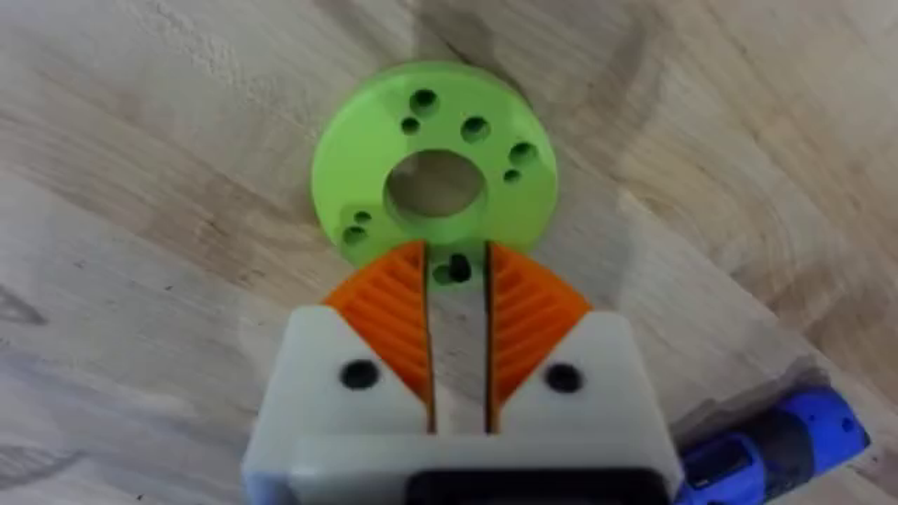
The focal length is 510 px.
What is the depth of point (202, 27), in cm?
16.8
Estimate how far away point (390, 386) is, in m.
0.139
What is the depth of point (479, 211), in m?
0.193
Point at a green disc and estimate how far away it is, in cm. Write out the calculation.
Position in the image: (431, 105)
Opposite edges: (320, 141), (555, 203)
Apparent span = sqrt((555 - 320)^2 + (203 - 141)^2) = 243 px
Actual span ≈ 8.8 cm
Depth = focal length * actual span / apparent span = 510 * 8.8 / 243 = 18.5 cm
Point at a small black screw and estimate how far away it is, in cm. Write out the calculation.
Position in the image: (359, 373)
Opposite edges: (341, 374), (379, 374)
Apparent span = 379 - 341 = 38 px
Actual span ≈ 1.0 cm
Depth = focal length * actual span / apparent span = 510 * 1.0 / 38 = 13.4 cm
